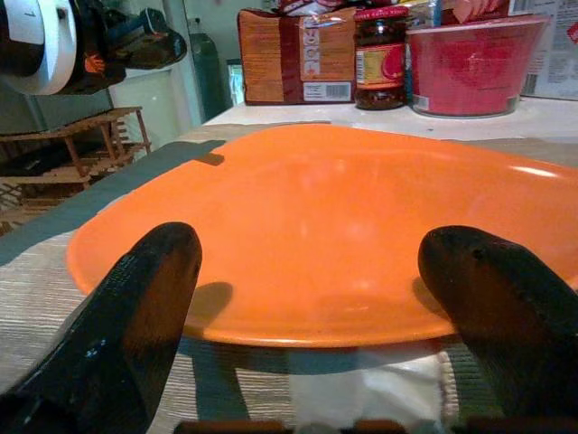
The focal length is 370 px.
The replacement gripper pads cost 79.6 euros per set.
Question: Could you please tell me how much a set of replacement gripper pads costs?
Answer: A set of replacement gripper pads costs 79.6 euros.

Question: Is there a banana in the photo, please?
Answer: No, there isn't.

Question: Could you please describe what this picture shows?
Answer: A shallow orange dish sits on a striped cloth between two dark gripper fingers, with packaged goods, a jar and a red tub on a white surface behind it.

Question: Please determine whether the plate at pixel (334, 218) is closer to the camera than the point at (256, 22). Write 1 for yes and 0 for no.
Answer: 1

